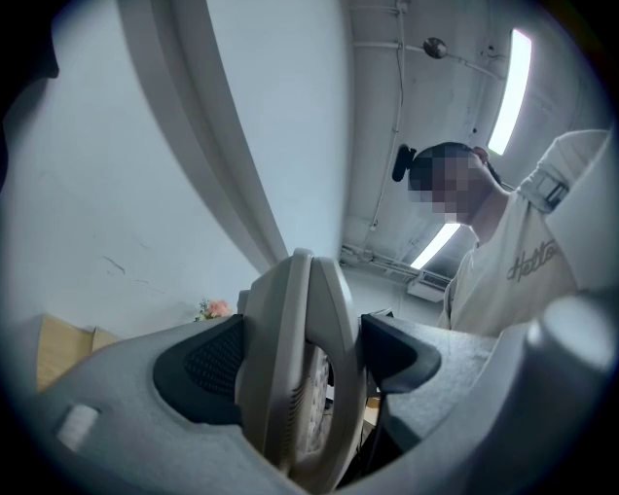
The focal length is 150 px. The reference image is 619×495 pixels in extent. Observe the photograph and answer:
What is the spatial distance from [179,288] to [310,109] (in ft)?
3.316

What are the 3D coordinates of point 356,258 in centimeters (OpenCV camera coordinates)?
(99.7, 22.8, 302.0)

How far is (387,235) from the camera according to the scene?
2326 millimetres

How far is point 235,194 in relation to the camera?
22.67 inches

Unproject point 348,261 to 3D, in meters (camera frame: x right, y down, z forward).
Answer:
(0.878, 0.305, 3.207)

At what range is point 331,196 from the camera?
4.252 feet

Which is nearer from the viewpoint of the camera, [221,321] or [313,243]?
[221,321]

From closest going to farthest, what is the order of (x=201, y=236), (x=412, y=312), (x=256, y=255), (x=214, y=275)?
(x=201, y=236), (x=214, y=275), (x=256, y=255), (x=412, y=312)

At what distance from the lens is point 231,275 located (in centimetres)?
68.3

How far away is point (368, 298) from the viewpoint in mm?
2947

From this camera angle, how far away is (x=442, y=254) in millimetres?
2187

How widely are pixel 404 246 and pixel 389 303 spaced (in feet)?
4.334

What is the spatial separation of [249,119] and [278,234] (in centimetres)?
50.0

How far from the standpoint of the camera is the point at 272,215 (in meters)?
0.610

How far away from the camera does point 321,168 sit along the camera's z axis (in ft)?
3.046

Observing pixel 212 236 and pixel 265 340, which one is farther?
pixel 212 236

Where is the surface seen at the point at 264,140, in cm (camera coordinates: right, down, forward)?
(-15.3, -36.3, 42.0)

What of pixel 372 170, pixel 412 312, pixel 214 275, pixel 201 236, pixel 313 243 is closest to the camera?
pixel 201 236

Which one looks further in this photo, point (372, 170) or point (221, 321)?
point (372, 170)

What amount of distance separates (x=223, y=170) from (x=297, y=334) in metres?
0.632

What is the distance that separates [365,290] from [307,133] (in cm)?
310.9

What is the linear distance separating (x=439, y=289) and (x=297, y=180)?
3.399 m

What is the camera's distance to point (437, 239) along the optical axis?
1638 mm
